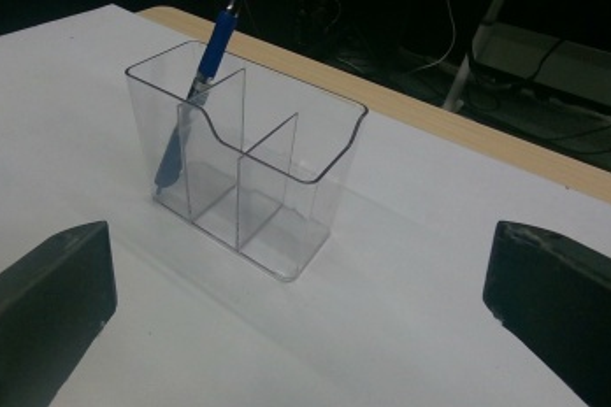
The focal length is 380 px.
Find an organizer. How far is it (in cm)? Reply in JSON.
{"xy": [218, 186], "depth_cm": 22.0}
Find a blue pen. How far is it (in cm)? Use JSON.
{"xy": [169, 171], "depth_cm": 24.5}
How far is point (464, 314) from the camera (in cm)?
23.6
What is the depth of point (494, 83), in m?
1.81
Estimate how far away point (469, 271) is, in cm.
25.9
